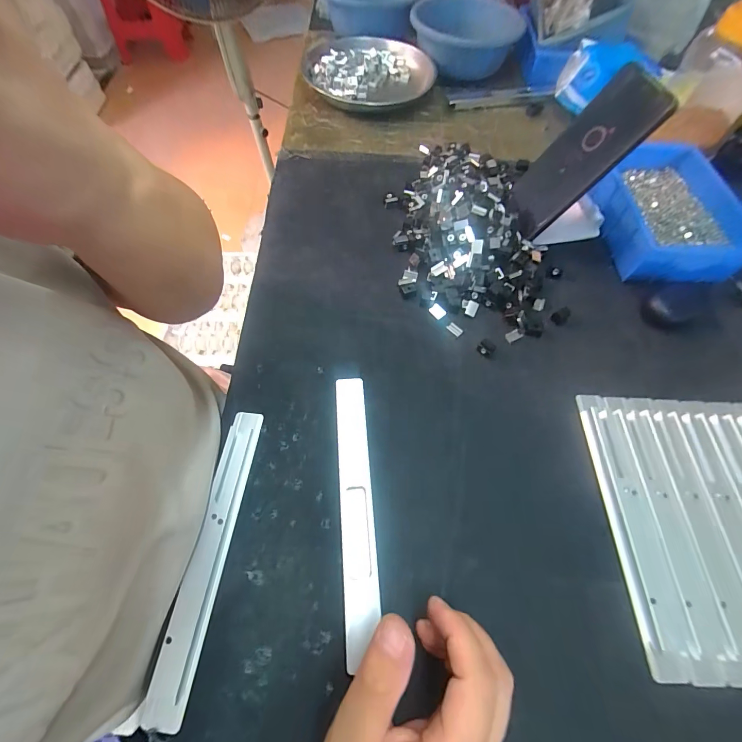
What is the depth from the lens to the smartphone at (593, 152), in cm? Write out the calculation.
Edges: (663, 85), (519, 230)
Actual size parallel to the image plane: about 22.2 cm
Size in the image = sqrt((663 - 519)^2 + (230 - 85)^2) = 204 px
Focal length: about 340 px
Distance from the camera = focal length * actual size / size in the image = 340 * 22.2 / 204 = 37.0 cm
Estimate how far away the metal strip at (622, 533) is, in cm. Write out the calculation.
Edges: (583, 409), (675, 684)
Actual size parallel to the image plane: about 24.2 cm
Size in the image = sqrt((675 - 583)^2 + (684 - 409)^2) = 290 px
Distance from the camera = focal length * actual size / size in the image = 340 * 24.2 / 290 = 28.4 cm
